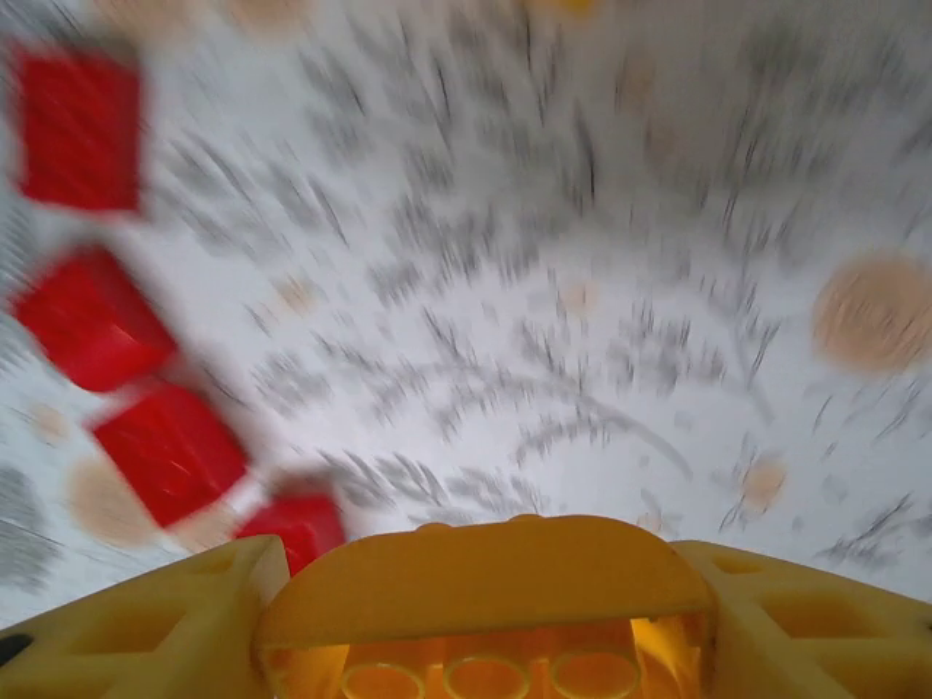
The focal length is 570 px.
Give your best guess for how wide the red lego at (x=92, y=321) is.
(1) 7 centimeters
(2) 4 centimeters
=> 2
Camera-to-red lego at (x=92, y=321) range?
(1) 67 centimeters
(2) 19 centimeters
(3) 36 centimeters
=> 2
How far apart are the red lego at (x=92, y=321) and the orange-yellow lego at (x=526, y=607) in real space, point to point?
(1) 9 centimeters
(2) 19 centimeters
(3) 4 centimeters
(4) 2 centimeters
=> 2
